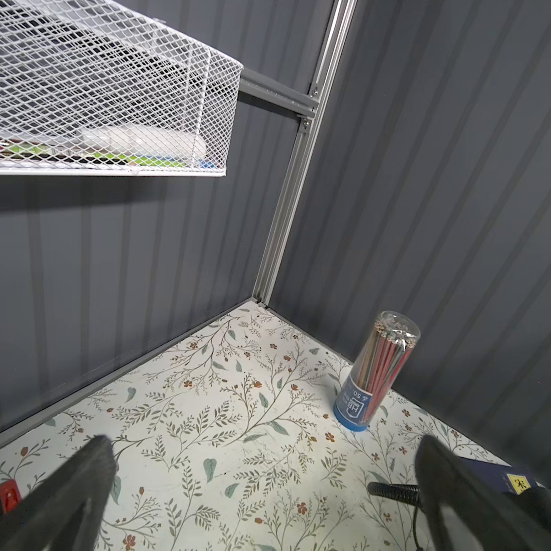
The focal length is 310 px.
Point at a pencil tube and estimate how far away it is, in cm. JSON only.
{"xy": [379, 372], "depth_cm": 49.2}
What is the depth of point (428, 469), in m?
0.088
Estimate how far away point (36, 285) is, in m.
0.367
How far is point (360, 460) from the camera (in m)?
0.497
